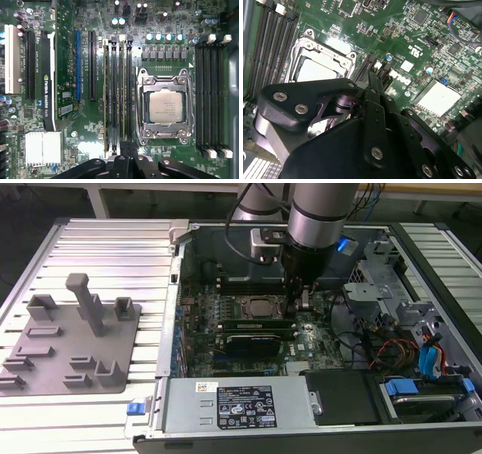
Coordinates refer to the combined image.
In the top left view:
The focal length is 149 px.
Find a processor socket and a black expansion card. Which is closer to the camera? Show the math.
Processor socket: pixel (165, 106), depth ≈ 19.3 cm
Black expansion card: pixel (48, 74), depth ≈ 12.8 cm
Compare the depths: 12.8 < 19.3
Answer: black expansion card
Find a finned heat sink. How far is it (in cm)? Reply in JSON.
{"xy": [43, 147], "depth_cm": 18.6}
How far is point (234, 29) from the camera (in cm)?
19.3
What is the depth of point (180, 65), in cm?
20.1
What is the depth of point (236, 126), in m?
0.19
